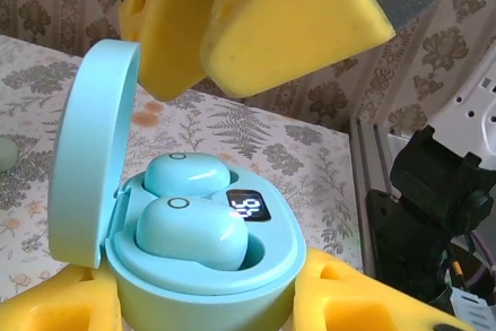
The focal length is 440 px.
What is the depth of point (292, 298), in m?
0.08
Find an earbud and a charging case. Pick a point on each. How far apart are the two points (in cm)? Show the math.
Earbud: at (201, 231), depth ≈ 7.7 cm
Charging case: at (194, 310), depth ≈ 7.0 cm
Difference across the image ≈ 1.1 cm
Depth difference = 7.7 − 7.0 = 0.7 cm
Distance = √(difference across the image² + depth difference²) = √(1.1² + 0.7²) = 1.3 cm
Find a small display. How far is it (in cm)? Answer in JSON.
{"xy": [246, 201], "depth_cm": 9.8}
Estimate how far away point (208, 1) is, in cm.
13.9
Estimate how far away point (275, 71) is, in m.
0.10
